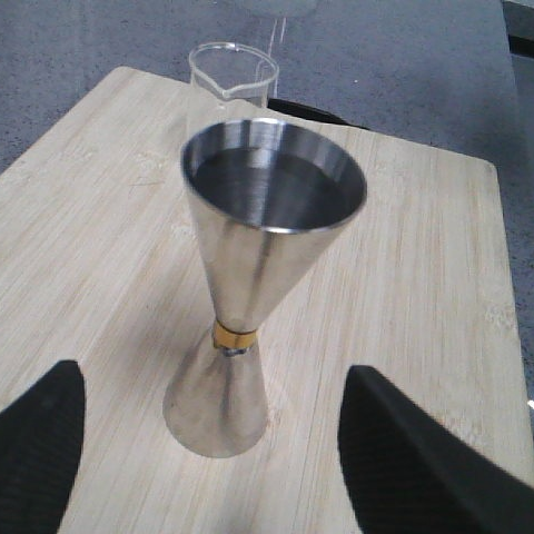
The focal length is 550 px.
[request] How far must the jaws travel forward to reach the level of the jigger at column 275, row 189 (centimetres)? Number only.
[reply] 4.6
[request] To center the gripper on the jigger, go left or right?
[reply] right
[request] Estimate the vertical offset, in the tool frame, from the end-effector axis to the jigger. Measure in centimetres.
[reply] up: 3.4
